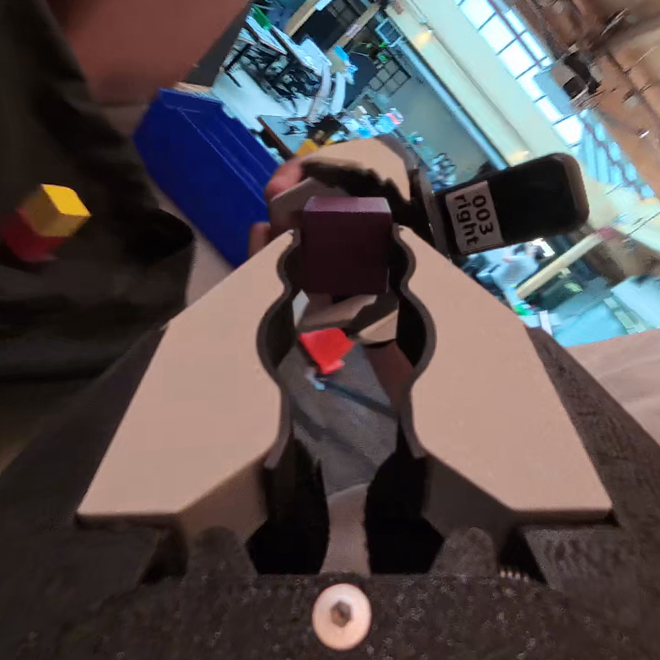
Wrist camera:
**Question:** Could you tell me how far apart the purple block at 343,243 and the yellow-on-red blocks at 46,222 really are, in inches?
**Answer:** 11.0 inches

**Question:** Please report the distance between the lens and the purple block at 343,243. (Unit: inches)
**Answer:** 5.3 inches

**Question:** Which of these two is further from the camera: the yellow-on-red blocks at 46,222, the surface at 235,375?
**Answer:** the yellow-on-red blocks at 46,222

**Question:** is the camera less than 24 inches away from the surface at 113,215
**Answer:** yes

